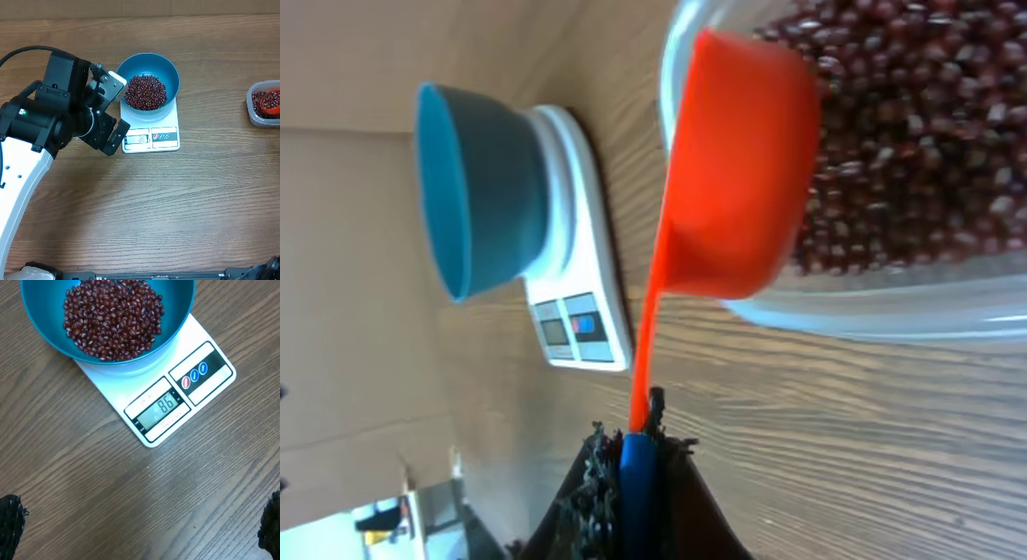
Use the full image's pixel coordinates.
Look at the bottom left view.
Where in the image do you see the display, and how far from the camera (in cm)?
(165, 403), 31.5 cm

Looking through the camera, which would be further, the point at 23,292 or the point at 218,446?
the point at 218,446

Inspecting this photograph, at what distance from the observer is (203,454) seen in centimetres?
32.8

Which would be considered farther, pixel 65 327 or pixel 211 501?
pixel 211 501

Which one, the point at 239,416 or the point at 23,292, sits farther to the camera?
the point at 239,416

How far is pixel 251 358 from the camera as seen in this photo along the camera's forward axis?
339mm

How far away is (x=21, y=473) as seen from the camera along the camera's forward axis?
0.326m

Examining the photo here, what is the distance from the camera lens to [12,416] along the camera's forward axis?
33.2cm

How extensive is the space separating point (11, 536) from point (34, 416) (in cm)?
26.3

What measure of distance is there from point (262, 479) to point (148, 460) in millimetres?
151

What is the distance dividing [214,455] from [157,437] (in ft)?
0.264

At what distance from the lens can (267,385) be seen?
336 millimetres

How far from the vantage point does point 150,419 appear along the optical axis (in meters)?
0.314

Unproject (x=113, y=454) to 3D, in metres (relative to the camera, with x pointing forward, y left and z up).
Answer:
(0.328, 0.034, -0.045)

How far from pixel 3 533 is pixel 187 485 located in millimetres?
268

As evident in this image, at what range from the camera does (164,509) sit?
0.322m

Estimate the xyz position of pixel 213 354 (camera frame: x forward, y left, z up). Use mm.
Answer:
(319, -94, 83)

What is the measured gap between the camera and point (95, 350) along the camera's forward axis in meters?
0.287
